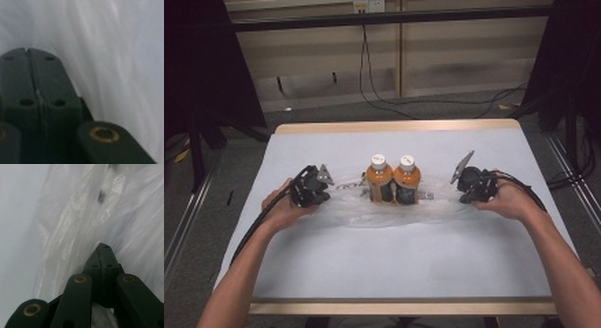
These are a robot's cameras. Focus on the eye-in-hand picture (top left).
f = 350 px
Operator: What's the camera depth reading for point [82, 61]? Answer in m. Just the number.
Robot: 0.117
Operator: Please tell me the depth of point [120, 7] as seen from the camera. Answer in m. Just the number.
Robot: 0.119
Operator: Please determine how far apart point [70, 136] and point [82, 61] are. Answer in m. Just the number.
Robot: 0.041
Operator: How far back from the lens is point [116, 5]? Answer in m. Just the number.
Robot: 0.119
